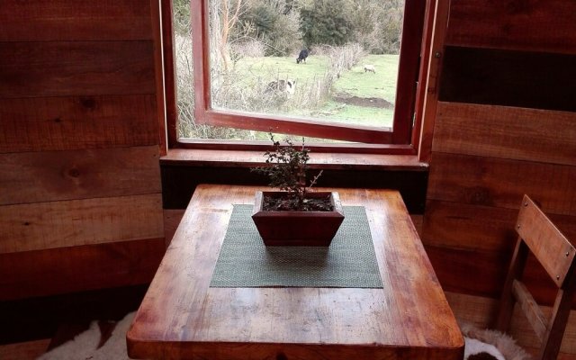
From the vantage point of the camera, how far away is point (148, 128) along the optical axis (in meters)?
1.84

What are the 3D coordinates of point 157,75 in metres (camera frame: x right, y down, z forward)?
(-0.47, -0.38, 1.80)

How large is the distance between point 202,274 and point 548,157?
4.22ft

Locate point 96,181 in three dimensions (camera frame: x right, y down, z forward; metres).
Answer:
(-0.71, 0.01, 1.87)

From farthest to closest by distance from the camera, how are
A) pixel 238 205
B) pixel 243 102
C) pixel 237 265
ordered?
pixel 243 102
pixel 238 205
pixel 237 265

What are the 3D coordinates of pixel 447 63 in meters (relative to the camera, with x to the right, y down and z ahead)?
(0.56, -0.41, 1.74)

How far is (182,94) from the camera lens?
1996 mm

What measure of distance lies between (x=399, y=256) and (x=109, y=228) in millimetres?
1147

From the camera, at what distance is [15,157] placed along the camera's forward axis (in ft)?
5.85

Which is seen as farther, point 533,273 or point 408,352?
point 533,273

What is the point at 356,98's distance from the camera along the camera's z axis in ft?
6.52

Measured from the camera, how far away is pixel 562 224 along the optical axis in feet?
6.02

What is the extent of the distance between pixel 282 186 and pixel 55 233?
3.22 feet

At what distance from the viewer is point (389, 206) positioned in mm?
1704

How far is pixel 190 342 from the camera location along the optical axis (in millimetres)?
1025

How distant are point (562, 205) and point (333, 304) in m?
1.13

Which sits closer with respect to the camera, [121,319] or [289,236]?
[289,236]

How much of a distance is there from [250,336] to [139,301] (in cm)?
117

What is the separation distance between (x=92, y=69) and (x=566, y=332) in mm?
2044

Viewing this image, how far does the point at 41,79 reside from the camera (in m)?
1.72

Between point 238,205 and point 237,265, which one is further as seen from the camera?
point 238,205

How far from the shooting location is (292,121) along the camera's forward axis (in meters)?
2.00

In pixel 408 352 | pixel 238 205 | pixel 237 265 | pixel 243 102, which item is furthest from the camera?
pixel 243 102
